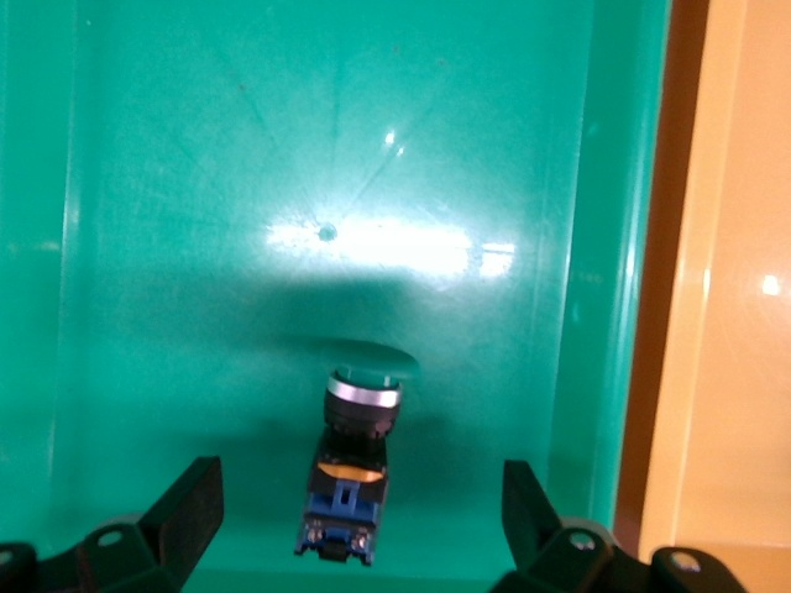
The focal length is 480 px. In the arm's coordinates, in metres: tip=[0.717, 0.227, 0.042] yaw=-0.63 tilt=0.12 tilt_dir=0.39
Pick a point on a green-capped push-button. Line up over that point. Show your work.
Green-capped push-button: at (356, 463)
Spot straight below the gripper: (366, 459)
Error right in the picture: about -0.004 m
Error up in the picture: about -0.002 m
Picture right, in the arm's axes = (cos(yaw), sin(yaw)) = (cos(-0.63), sin(-0.63)) = (0.808, -0.589)
Picture up, in the arm's axes = (-sin(yaw), cos(yaw)) = (0.589, 0.808)
Move = error right * picture right + error up * picture up = -0.004 * (0.808, -0.589) + (-0.002) * (0.589, 0.808) = (-0.004, 0.001) m
New position = tip + move = (0.717, 0.227) + (-0.004, 0.001) = (0.713, 0.228) m
Length of the move = sqrt((-0.004)^2 + 0.001^2) = 0.004 m
Lined up before the move (within 0.02 m)? 0.004 < 0.02, so yes
